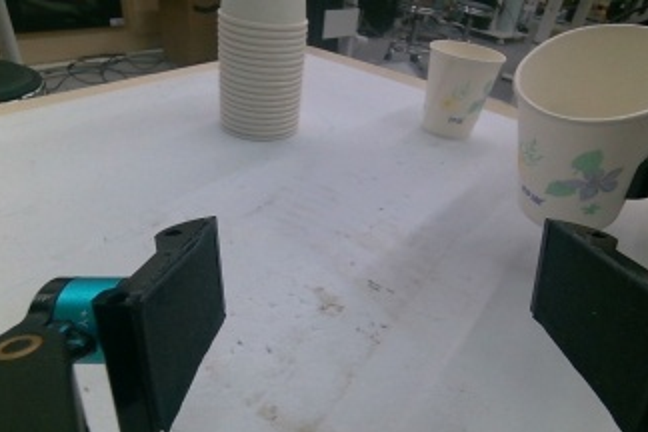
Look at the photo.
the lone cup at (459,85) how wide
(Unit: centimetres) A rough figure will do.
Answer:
6 centimetres
